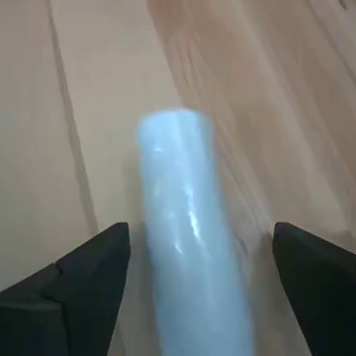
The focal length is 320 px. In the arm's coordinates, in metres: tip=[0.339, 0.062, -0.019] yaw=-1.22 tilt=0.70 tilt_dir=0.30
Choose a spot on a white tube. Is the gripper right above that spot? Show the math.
White tube: pixel (184, 218)
Spot straight below the gripper: (200, 235)
Error right in the image ≈ -0.006 m
Error up in the image ≈ 0.003 m
Image right, in the arm's axes = (cos(yaw), sin(yaw)) = (cos(-1.22), sin(-1.22)) = (0.344, -0.939)
Image up, in the arm's axes = (-sin(yaw), cos(yaw)) = (0.939, 0.344)
Move = error right * image right + error up * image up = -0.006 * (0.344, -0.939) + 0.003 * (0.939, 0.344) = (0.001, 0.007) m
New position = tip + move = (0.339, 0.062) + (0.001, 0.007) = (0.340, 0.069) m
Length of the move = sqrt(0.001^2 + 0.007^2) = 0.007 m
Lined up (within 0.02 m)? 0.007 < 0.02, so yes
